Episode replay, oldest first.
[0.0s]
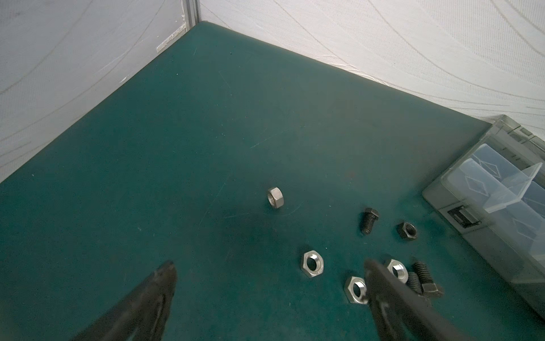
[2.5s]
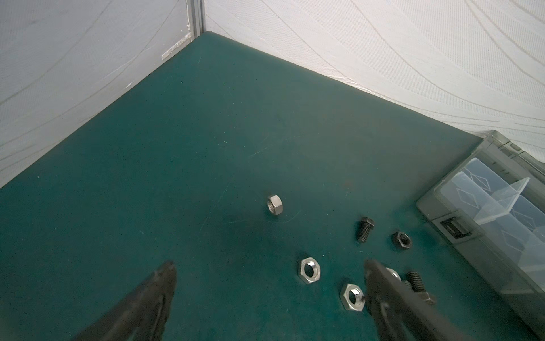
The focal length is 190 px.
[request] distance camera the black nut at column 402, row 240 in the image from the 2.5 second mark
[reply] Roughly 0.275 m.
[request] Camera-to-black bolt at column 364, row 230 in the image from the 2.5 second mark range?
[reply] Roughly 0.263 m.
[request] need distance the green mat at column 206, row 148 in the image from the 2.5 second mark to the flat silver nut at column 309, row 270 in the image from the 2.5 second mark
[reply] Roughly 0.220 m.
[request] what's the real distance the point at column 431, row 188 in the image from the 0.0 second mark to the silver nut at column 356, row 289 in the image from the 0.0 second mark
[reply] Roughly 0.192 m.
